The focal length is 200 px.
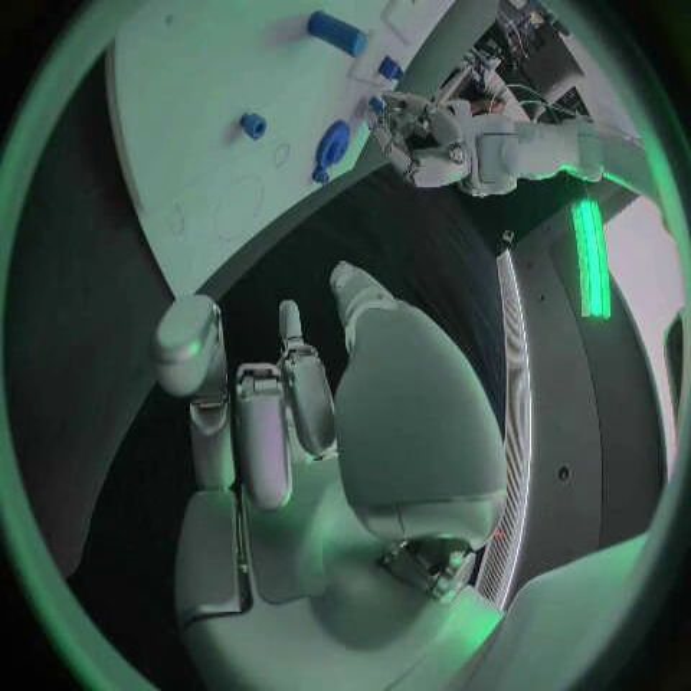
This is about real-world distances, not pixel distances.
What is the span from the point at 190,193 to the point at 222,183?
3.1 centimetres

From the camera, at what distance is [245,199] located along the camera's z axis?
0.162m

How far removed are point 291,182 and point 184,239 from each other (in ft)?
0.497

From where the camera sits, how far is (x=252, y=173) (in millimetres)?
144

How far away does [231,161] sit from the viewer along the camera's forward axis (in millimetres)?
113

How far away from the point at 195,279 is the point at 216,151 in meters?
0.111

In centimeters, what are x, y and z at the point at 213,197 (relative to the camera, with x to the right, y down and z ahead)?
(-10.6, -9.8, 12.3)

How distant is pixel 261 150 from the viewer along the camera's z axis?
13.2 cm

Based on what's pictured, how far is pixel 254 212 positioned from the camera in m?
0.191

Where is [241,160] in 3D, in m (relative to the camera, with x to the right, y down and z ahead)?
(-0.084, -0.123, 0.121)

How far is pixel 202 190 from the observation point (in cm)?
10.7

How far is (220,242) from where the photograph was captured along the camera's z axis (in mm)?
172

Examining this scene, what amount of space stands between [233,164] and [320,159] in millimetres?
140

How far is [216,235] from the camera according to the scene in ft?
0.518

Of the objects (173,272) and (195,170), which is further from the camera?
(173,272)

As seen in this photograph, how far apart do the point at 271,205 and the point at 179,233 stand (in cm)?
13.0

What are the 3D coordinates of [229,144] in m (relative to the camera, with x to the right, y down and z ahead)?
(-0.083, -0.119, 0.100)

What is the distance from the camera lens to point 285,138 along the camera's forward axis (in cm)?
14.6
